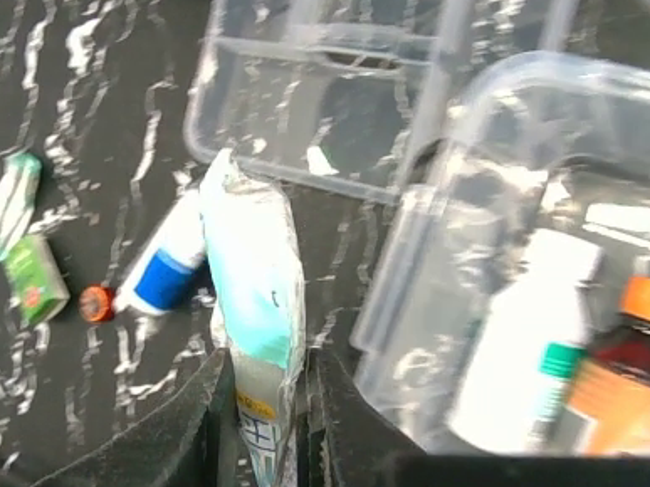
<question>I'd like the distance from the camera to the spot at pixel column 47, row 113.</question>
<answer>Roughly 50.6cm.</answer>
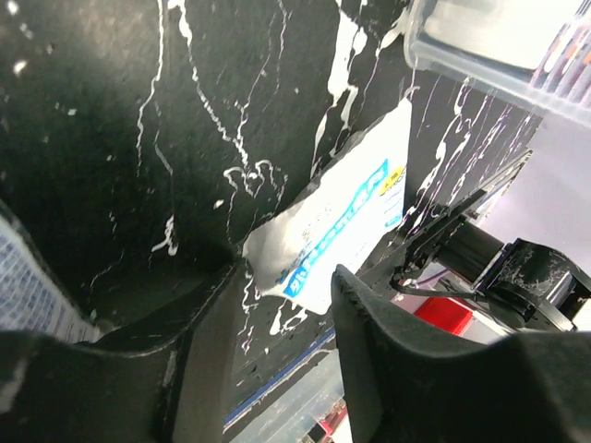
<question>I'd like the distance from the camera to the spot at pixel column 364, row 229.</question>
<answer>Roughly 18.6cm.</answer>
